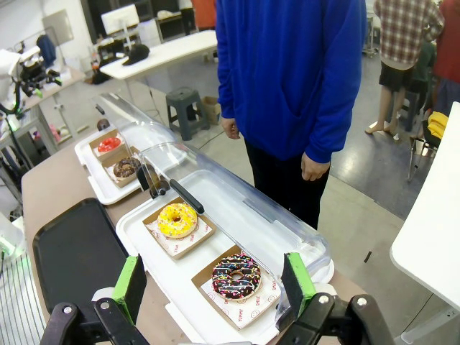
The z-distance from the camera to the large black plastic tray is 22.8 inches.
The z-distance from the camera to the dark sprinkled donut at (238, 264) is 19.1 inches.
The z-distance from the camera to the yellow donut at (177, 219) is 23.9 inches.
The estimated width of the yellow donut at (177, 219) is 3.7 inches.
To grasp the dark sprinkled donut at (238, 264), the gripper must open about 3.6 inches.
In the real scene, the dark sprinkled donut at (238, 264) and the yellow donut at (177, 219) are separated by 7.8 inches, point to point.
